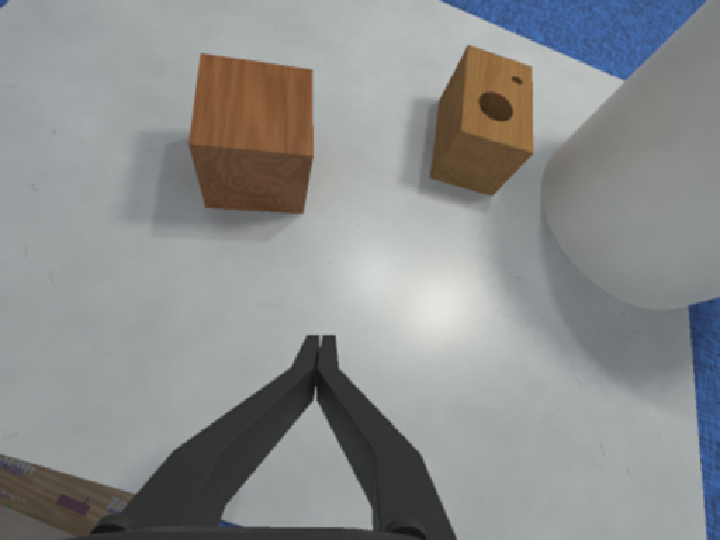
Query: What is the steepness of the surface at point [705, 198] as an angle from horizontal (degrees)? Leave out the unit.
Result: 90
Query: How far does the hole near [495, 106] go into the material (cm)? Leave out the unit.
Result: 1.6
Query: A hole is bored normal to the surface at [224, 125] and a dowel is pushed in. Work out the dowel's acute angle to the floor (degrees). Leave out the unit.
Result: 90
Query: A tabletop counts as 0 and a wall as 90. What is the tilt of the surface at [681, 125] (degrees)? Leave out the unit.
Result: 90
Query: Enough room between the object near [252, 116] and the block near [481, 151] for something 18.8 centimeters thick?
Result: No.
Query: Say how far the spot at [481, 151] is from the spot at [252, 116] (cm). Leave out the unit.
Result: 14.1
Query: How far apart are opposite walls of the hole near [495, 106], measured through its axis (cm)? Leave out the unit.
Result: 2.4
